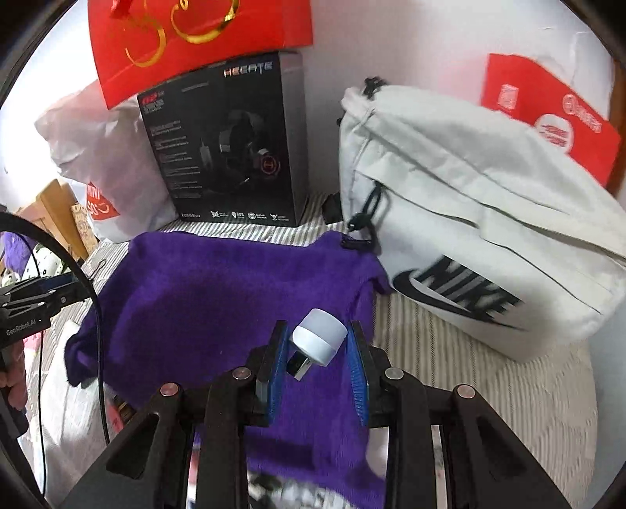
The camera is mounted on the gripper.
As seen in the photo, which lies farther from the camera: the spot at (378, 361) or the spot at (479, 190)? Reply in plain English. Checking the spot at (378, 361) against the spot at (479, 190), the farther from the camera turns out to be the spot at (479, 190).
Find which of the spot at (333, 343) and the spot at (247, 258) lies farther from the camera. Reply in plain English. Comparing how far the spot at (333, 343) and the spot at (247, 258) are from the camera, the farther is the spot at (247, 258).
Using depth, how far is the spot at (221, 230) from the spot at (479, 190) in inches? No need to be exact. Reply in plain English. The Euclidean distance from the spot at (221, 230) to the spot at (479, 190) measures 13 in.
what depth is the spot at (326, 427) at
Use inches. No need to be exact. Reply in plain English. The distance from the camera to the spot at (326, 427) comes out to 6 in.
